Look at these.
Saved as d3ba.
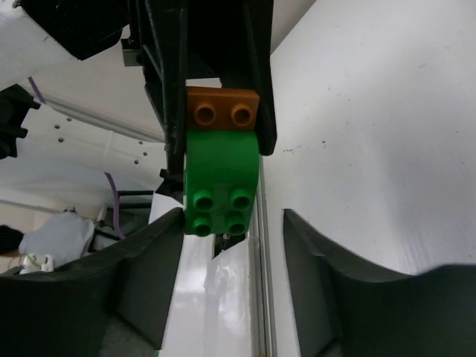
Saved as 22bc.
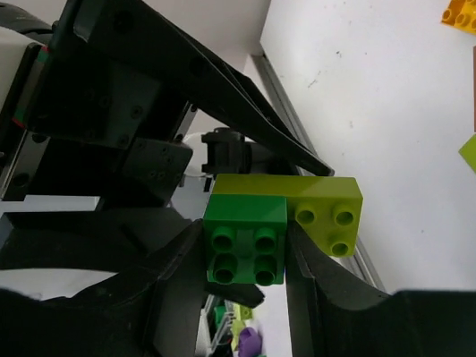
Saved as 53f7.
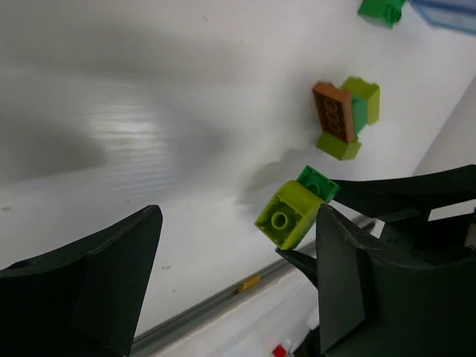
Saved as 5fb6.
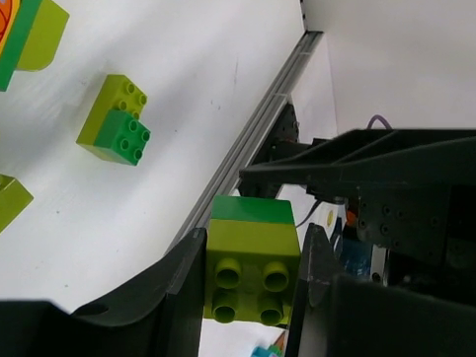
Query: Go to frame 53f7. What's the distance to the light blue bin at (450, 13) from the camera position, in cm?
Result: Roughly 26.5 cm.
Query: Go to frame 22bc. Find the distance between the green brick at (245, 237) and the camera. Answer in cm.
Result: I'd say 13.3 cm.
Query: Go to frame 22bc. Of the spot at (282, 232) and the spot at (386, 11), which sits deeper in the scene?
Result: The spot at (386, 11), by depth.
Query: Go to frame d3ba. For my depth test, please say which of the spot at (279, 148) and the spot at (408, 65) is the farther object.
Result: The more distant is the spot at (279, 148).
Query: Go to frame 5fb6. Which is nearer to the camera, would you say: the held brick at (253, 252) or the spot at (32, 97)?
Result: The held brick at (253, 252) is in front.
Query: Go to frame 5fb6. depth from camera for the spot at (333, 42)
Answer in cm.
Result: That's 73.7 cm.
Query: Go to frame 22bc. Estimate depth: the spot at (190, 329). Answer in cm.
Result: Roughly 10.9 cm.
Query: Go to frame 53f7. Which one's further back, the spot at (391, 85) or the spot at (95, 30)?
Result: I'd go with the spot at (391, 85).
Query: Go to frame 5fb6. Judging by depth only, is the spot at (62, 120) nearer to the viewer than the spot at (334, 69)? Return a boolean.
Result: True
